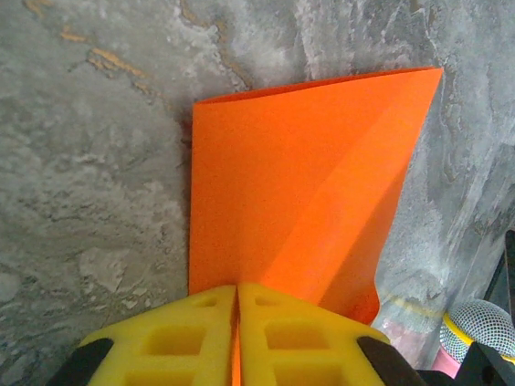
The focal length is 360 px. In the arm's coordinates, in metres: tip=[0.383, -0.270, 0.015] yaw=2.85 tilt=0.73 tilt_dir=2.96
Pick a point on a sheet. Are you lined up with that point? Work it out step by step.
Sheet: pixel (297, 185)
Going straight down, the gripper lands at: (232, 302)
Offset right in the image ≈ 0.020 m
Offset up in the image ≈ 0.028 m
Image right, in the arm's axes = (cos(yaw), sin(yaw)) = (cos(2.85), sin(2.85)) = (-0.958, 0.287)
Image up, in the arm's axes = (-sin(yaw), cos(yaw)) = (-0.287, -0.958)
Move = offset right × image right + offset up × image up = 0.020 × (-0.958, 0.287) + 0.028 × (-0.287, -0.958) = (-0.027, -0.021) m
Goal = tip + move = (0.383, -0.270) + (-0.027, -0.021) = (0.356, -0.291) m
Length of the move = √((-0.027)² + (-0.021)²) = 0.034 m
Lined up (within 0.02 m)? 0.034 ≥ 0.02, so no
